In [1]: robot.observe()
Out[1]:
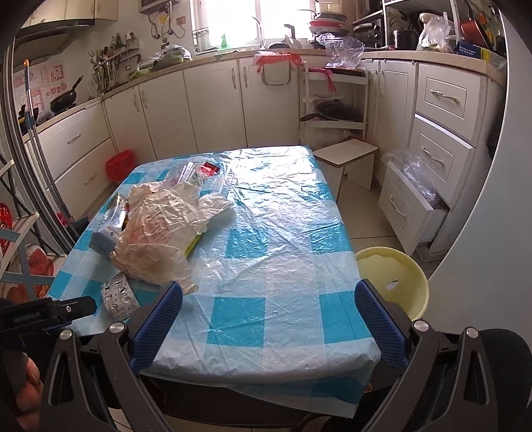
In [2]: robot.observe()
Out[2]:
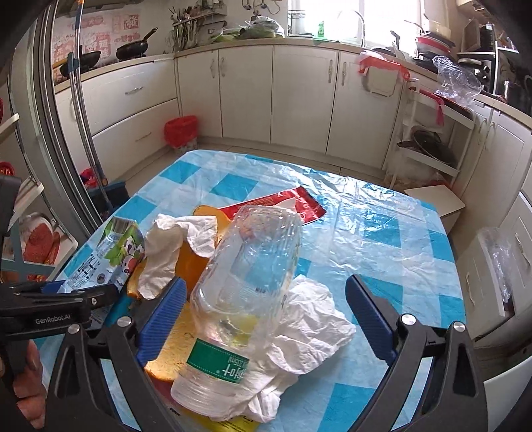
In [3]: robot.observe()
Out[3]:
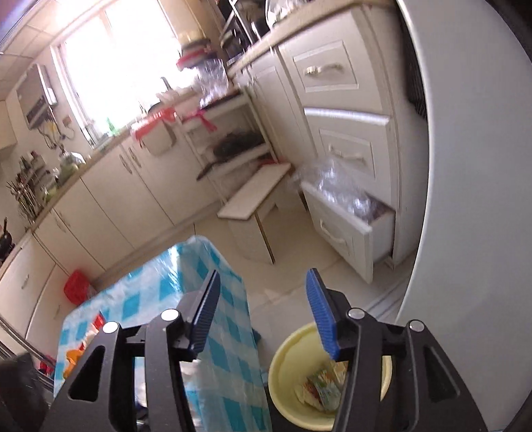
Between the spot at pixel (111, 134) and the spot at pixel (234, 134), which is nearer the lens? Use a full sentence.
Depth-wise, of the spot at pixel (234, 134) and the spot at pixel (111, 134), the nearer is the spot at pixel (234, 134).

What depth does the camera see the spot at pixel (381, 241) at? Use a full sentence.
The spot at pixel (381, 241) sits 494 millimetres from the camera.

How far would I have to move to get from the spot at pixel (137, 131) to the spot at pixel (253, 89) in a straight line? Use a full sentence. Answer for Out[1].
The distance from the spot at pixel (137, 131) to the spot at pixel (253, 89) is 920 millimetres.

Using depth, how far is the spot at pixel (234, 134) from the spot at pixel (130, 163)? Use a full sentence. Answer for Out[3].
The real-world distance between the spot at pixel (234, 134) and the spot at pixel (130, 163) is approximately 645 millimetres.

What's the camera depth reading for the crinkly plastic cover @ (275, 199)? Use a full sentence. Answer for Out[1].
The estimated depth of the crinkly plastic cover @ (275, 199) from the camera is 404 millimetres.

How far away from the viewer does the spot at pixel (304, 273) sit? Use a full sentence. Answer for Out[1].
From the lens, the spot at pixel (304, 273) is about 263 millimetres away.

